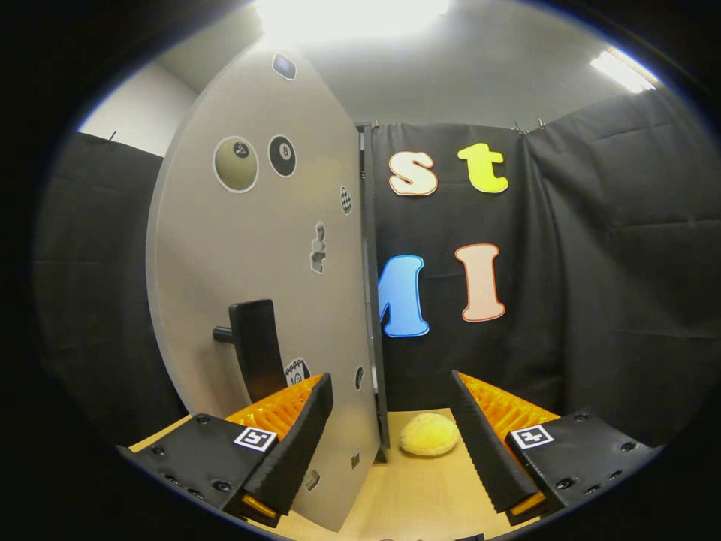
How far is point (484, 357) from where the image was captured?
2.484ft

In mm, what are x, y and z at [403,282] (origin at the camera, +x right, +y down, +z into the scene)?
(146, 45, 824)

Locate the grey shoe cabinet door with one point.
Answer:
[260,248]

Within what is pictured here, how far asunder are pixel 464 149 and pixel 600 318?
3.072 feet

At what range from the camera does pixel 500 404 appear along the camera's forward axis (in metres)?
0.089

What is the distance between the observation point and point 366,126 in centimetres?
43.7

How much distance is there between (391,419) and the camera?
2.318ft

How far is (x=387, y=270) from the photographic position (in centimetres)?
83.5

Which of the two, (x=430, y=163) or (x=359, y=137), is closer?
(x=359, y=137)

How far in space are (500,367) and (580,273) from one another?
51.0cm

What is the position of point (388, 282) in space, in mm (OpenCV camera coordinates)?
(95, 45, 830)

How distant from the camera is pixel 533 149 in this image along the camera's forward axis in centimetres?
78.3

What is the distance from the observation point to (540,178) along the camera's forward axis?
2.545ft

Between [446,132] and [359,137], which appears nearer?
[359,137]

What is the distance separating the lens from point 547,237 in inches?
29.49

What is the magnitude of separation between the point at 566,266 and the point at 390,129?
977 mm

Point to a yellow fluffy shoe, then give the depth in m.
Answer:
(429, 433), 0.496 m

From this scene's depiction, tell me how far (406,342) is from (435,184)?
677 mm

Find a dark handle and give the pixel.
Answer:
[253, 348]
